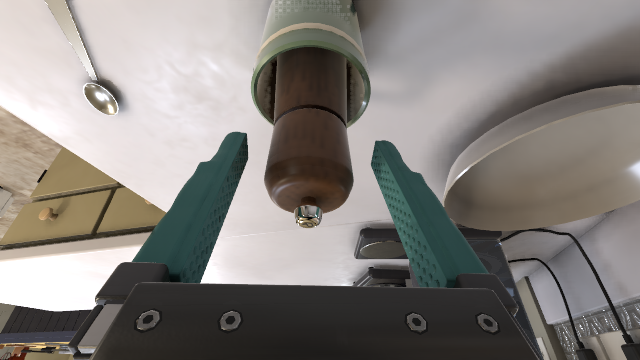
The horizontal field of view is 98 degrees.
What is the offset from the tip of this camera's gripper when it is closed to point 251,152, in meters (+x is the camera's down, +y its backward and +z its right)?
(-0.019, -0.216, -0.088)

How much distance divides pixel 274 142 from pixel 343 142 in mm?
37

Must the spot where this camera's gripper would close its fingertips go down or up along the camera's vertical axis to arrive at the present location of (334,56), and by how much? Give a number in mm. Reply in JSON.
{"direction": "up", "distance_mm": 62}

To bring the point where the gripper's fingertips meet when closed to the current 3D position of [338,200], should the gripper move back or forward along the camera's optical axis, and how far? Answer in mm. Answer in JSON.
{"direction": "back", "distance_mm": 21}

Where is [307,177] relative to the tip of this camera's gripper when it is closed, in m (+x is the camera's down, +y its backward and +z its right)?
(0.017, 0.037, -0.001)

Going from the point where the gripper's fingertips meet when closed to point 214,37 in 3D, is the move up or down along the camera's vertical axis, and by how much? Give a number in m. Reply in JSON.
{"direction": "up", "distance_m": 0.108}

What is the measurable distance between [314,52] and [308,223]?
0.11 meters

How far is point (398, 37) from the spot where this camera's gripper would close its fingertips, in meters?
0.16

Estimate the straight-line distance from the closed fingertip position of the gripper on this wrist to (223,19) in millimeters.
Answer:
156

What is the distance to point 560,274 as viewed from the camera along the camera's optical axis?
72.2cm

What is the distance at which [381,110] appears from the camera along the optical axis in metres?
0.32

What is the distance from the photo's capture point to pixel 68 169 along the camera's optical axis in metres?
0.99

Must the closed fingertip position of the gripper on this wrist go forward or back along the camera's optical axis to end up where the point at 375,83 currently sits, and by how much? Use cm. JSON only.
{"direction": "forward", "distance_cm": 12.3}

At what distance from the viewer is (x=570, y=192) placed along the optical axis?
1.387 feet

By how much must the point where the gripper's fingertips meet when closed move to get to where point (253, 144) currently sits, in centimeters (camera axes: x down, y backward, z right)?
(-2.8, -20.2, -8.2)

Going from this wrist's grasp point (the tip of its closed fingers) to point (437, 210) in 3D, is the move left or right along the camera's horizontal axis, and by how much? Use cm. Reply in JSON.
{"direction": "right", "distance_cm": 5.1}

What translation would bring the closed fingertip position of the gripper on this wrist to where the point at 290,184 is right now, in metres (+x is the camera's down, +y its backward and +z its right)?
(0.020, 0.034, -0.009)

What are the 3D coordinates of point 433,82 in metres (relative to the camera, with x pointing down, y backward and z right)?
(-0.101, -0.290, 0.117)

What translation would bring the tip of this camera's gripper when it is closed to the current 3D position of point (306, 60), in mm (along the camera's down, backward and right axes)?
(-55, -6, -3)
